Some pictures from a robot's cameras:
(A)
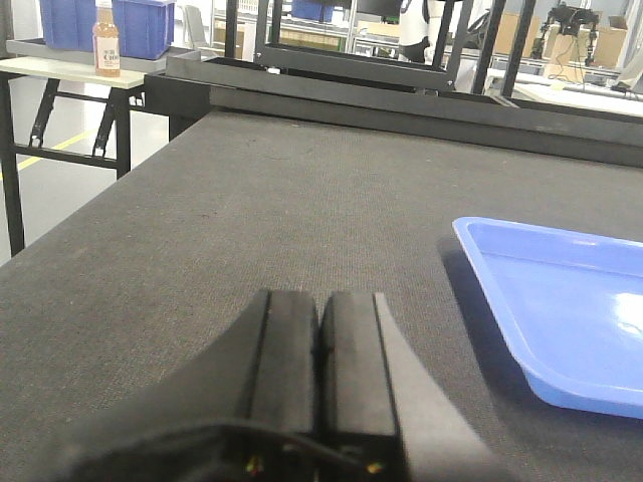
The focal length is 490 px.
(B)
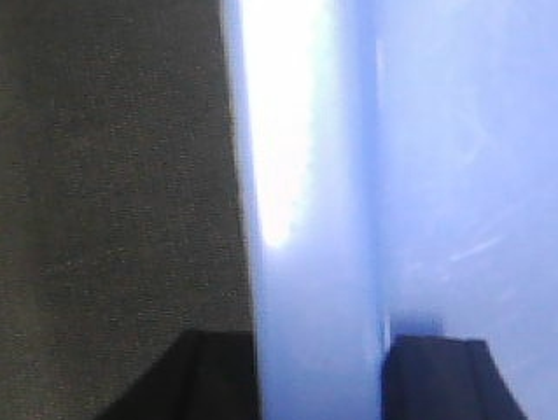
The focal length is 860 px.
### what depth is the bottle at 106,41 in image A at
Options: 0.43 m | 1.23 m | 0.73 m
1.23 m

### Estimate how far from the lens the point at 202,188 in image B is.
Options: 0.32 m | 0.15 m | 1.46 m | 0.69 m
0.32 m

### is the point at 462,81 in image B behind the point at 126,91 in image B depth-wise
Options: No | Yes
No

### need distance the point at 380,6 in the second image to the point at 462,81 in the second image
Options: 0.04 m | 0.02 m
0.02 m

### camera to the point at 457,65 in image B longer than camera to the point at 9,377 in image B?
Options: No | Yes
No

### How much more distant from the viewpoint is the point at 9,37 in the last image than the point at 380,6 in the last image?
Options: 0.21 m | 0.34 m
0.21 m

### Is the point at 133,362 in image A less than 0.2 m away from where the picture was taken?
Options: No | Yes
No

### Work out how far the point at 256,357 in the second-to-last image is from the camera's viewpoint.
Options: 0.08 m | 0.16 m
0.08 m

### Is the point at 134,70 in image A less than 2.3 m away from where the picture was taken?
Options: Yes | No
Yes

